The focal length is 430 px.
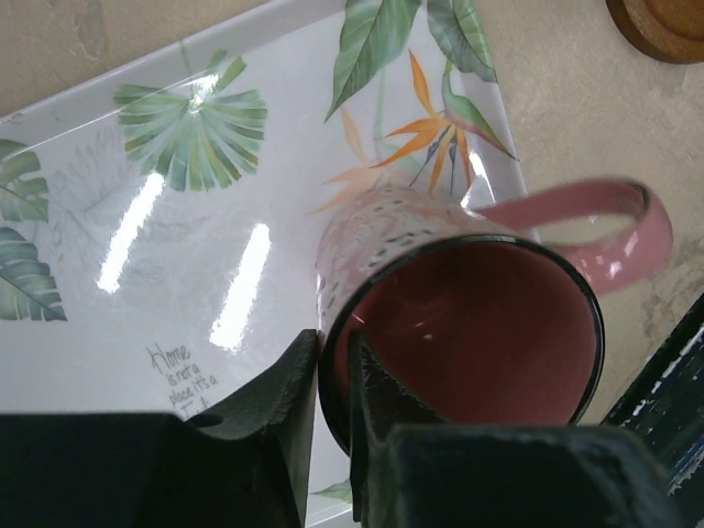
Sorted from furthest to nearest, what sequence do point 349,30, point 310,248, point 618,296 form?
point 618,296, point 310,248, point 349,30

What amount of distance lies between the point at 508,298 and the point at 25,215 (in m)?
0.233

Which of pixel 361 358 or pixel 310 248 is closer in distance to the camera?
pixel 361 358

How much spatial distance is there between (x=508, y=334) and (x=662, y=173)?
0.161m

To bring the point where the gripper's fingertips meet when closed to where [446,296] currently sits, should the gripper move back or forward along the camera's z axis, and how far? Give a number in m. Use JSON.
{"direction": "forward", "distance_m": 0.055}

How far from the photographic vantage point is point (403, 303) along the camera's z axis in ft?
0.689

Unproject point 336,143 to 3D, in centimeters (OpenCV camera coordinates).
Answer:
(-1.1, -6.3, 21.6)

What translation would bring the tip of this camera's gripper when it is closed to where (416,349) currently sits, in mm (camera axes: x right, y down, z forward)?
(35, 13, 50)

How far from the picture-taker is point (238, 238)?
226mm

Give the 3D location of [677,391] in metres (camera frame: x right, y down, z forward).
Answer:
(0.218, 0.084, 0.288)

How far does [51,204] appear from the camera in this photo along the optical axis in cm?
21.2

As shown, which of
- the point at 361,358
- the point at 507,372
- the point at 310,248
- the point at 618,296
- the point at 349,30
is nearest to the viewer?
the point at 361,358

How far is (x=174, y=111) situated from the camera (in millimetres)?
204

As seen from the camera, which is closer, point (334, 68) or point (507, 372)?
point (507, 372)

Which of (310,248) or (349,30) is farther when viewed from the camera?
(310,248)

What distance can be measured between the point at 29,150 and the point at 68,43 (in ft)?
0.176

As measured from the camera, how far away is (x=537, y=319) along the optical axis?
150mm

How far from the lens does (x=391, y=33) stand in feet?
0.667

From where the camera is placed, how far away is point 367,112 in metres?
0.213

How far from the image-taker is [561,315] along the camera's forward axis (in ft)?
0.454

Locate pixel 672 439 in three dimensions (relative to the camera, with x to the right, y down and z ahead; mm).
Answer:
(224, 122, 300)

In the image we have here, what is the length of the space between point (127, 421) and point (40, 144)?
0.748 feet

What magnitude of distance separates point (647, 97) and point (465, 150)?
0.104 metres

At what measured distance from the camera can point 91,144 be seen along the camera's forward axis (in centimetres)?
20.5

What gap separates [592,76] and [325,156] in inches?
5.76

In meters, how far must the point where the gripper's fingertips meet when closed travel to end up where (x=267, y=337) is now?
0.106

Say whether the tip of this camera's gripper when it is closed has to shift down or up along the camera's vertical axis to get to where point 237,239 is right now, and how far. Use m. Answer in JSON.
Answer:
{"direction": "up", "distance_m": 0.040}
